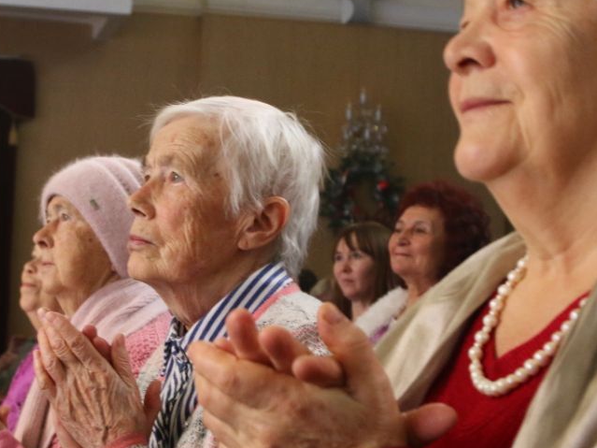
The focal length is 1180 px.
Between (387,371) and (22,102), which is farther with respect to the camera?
(22,102)

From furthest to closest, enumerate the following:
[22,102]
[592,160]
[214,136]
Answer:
[22,102] > [214,136] > [592,160]

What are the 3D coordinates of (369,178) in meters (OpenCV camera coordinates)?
(0.52, -0.34, 8.75)

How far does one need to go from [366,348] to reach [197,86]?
7.82 m

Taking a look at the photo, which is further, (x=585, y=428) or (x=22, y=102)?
(x=22, y=102)

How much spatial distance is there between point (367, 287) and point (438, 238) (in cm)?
77

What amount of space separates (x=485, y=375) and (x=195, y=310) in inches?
32.8

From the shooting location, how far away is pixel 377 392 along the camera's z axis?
113 centimetres

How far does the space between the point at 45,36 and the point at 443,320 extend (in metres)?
7.68

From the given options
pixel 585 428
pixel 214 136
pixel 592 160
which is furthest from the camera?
pixel 214 136

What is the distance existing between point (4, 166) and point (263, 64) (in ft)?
6.88

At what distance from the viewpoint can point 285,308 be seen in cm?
183

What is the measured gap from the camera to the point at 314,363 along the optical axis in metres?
1.11

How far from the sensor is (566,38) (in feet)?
3.78

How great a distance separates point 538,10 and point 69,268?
5.73 feet

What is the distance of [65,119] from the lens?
856 centimetres

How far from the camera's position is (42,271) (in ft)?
9.53

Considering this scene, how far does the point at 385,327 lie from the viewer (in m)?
3.97

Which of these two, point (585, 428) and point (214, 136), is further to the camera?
point (214, 136)

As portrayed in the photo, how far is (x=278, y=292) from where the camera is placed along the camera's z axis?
191 centimetres

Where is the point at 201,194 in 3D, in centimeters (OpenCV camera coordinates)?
(-16, -5, 194)

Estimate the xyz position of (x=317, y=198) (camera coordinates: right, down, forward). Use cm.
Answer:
(3, -5, 213)

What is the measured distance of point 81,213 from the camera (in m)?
2.73
